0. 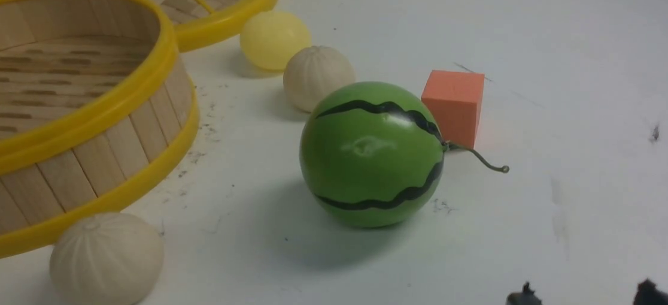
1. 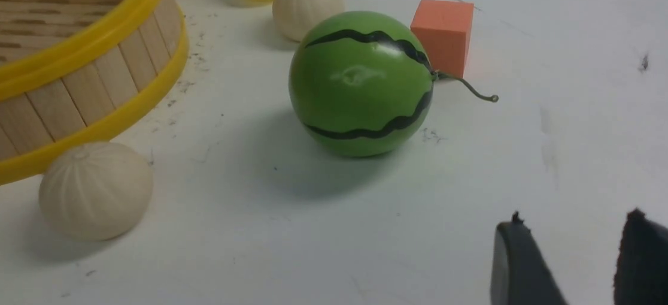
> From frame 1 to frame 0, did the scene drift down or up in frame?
Down
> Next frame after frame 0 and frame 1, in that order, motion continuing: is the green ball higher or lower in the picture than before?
Higher
